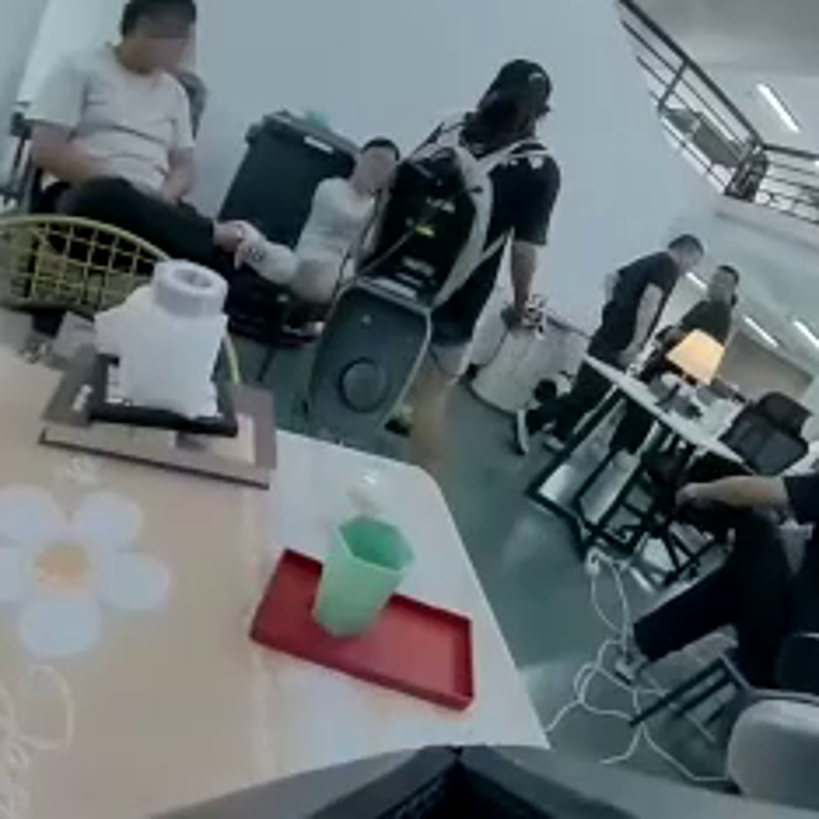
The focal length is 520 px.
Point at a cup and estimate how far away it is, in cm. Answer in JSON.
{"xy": [358, 582], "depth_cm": 40.2}
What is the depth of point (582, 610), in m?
1.950
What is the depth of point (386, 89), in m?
2.504
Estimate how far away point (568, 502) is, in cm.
257.6
